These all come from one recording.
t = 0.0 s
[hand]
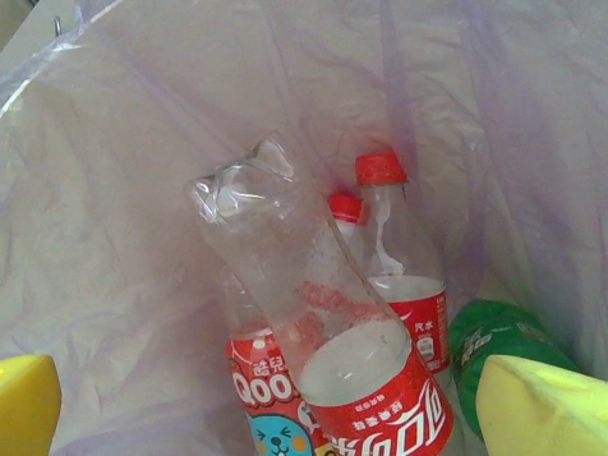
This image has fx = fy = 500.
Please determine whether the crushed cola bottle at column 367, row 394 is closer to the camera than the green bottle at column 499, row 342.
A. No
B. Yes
B. Yes
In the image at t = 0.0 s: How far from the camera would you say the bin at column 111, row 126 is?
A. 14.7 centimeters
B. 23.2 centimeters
B. 23.2 centimeters
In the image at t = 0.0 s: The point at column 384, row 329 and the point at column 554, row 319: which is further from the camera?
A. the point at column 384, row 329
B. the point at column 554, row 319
B. the point at column 554, row 319
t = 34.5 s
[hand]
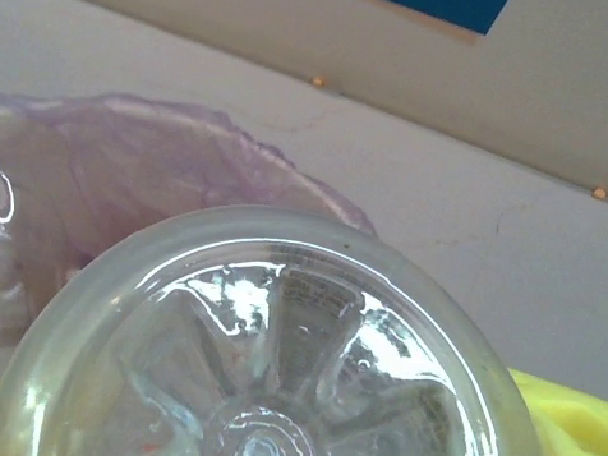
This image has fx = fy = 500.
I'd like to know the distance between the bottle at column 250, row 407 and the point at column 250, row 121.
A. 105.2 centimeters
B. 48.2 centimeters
B. 48.2 centimeters
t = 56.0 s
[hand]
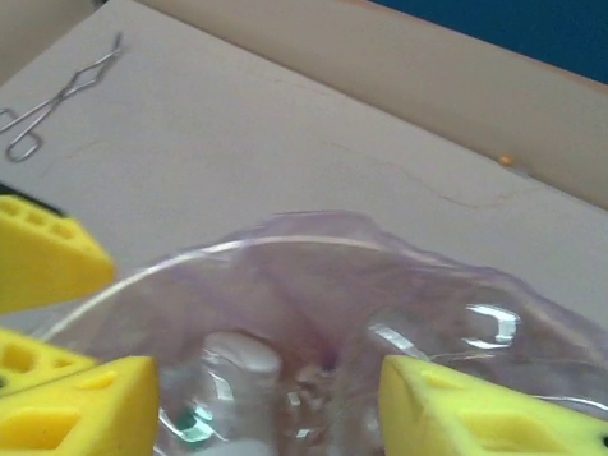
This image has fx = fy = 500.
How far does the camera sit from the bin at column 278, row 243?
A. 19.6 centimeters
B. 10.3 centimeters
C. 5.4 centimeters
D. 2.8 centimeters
A. 19.6 centimeters
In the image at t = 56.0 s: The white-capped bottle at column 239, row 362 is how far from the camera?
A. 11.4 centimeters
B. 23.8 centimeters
B. 23.8 centimeters
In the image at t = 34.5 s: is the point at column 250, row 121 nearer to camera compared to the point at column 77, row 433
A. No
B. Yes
A. No
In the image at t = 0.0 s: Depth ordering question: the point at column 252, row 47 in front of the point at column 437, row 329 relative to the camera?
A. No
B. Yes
B. Yes
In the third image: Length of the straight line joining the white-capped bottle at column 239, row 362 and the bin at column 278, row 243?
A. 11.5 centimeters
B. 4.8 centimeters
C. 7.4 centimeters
C. 7.4 centimeters
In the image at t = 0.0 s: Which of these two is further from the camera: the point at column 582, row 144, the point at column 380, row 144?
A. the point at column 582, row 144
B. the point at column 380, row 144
B. the point at column 380, row 144
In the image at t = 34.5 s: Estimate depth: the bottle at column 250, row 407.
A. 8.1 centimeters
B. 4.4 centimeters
A. 8.1 centimeters
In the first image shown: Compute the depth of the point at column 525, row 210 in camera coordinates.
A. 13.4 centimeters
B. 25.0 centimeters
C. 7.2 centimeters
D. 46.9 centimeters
B. 25.0 centimeters
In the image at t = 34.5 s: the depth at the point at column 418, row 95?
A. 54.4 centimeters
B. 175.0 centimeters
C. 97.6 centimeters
A. 54.4 centimeters
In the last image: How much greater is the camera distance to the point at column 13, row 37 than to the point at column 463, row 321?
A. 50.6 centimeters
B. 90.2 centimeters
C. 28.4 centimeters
A. 50.6 centimeters
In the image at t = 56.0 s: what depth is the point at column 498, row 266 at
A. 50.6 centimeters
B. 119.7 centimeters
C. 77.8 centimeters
A. 50.6 centimeters
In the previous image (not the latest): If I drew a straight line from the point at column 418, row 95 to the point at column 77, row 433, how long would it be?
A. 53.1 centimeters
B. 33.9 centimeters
A. 53.1 centimeters
